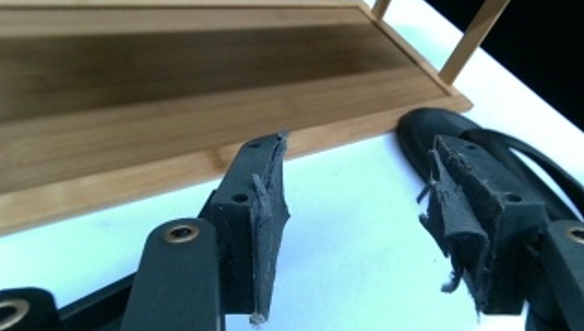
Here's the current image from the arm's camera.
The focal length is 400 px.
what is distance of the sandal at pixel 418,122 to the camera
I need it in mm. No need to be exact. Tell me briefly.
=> Estimated at 364 mm.
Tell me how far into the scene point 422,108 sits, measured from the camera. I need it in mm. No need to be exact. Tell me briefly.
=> It's roughly 385 mm from the lens.
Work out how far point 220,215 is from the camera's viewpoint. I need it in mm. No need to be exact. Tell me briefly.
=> Somewhere near 77 mm.
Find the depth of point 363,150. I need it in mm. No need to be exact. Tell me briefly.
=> It's about 351 mm away.
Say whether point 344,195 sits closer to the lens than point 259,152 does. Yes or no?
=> No
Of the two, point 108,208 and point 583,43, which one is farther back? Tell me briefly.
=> Point 583,43, I'd say.
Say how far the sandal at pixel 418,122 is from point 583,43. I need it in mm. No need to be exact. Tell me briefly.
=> About 1017 mm, straight-line.
